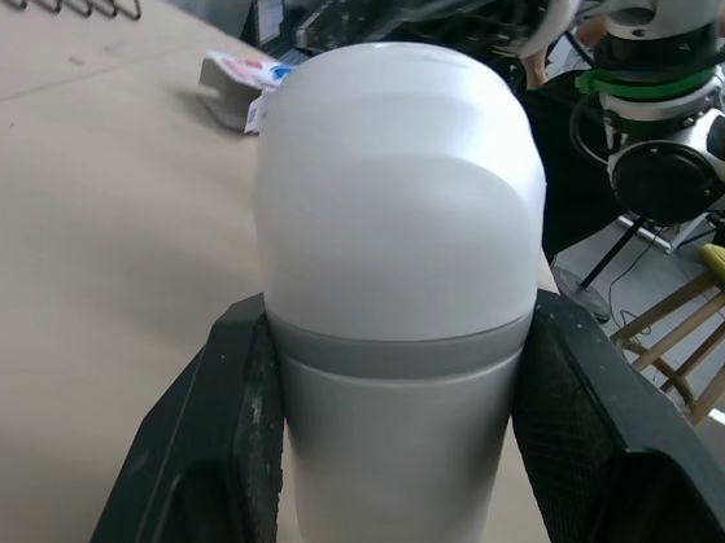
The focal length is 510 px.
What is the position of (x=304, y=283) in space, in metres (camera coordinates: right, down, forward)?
(-0.008, 0.002, 0.069)

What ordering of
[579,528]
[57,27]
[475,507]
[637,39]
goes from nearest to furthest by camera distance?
[579,528], [475,507], [637,39], [57,27]

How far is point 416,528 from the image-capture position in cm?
8.2

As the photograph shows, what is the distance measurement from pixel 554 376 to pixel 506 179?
27 mm

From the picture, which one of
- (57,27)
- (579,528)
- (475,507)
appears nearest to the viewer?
(579,528)

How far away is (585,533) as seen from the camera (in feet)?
0.203

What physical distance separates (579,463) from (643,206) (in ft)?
1.088

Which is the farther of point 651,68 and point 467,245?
point 651,68

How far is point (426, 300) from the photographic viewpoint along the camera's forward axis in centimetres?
6.6

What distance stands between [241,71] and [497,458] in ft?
1.149

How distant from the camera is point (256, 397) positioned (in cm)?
6.7

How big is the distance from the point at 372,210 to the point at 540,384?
0.115 feet

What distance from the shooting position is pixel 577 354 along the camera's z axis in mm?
66

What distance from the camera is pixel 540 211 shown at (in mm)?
74

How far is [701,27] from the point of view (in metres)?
0.262

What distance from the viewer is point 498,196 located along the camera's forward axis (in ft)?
0.219

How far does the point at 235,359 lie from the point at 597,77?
12.43 inches

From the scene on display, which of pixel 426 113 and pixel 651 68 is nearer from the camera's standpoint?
pixel 426 113

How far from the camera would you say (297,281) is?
6.9cm

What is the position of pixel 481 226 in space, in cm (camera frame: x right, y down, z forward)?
(1.5, -0.6, 6.6)

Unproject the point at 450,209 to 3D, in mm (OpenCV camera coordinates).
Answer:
(11, -8, 65)

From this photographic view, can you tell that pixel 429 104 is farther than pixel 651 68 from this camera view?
No

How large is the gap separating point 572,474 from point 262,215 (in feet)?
0.175
